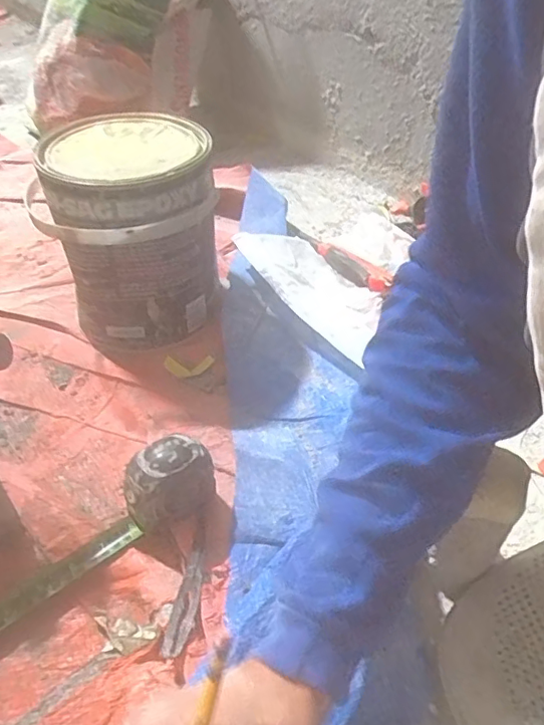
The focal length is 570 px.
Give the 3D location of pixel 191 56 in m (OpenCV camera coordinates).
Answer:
(-0.126, -0.475, 0.894)

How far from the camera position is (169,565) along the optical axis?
0.43m

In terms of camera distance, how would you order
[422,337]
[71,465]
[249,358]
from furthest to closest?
[249,358] → [71,465] → [422,337]

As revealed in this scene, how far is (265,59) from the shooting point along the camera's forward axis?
0.88 metres

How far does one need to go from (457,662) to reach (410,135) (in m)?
0.64

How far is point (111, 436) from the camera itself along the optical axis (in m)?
0.53

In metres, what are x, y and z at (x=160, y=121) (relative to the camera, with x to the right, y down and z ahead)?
(-0.114, -0.246, 0.586)

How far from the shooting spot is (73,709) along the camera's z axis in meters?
0.36

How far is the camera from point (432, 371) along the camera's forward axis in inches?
12.36

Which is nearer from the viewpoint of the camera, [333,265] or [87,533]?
[87,533]

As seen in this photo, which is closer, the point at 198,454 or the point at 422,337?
the point at 422,337

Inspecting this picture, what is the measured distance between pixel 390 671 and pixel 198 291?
38.4cm

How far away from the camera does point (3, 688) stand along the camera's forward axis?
370 millimetres

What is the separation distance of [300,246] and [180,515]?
0.39m

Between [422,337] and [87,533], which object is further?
[87,533]

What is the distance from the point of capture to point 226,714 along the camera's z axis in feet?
0.84

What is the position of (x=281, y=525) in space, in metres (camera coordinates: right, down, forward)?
(0.008, 0.129, 0.453)

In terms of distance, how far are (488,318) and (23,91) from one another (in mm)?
1253

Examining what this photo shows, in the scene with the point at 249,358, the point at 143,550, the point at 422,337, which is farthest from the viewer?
the point at 249,358

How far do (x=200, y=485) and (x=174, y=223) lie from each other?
0.23 meters

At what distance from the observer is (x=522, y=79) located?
220mm

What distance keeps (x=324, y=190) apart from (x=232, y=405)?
1.526 feet

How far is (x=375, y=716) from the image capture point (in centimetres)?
35.5
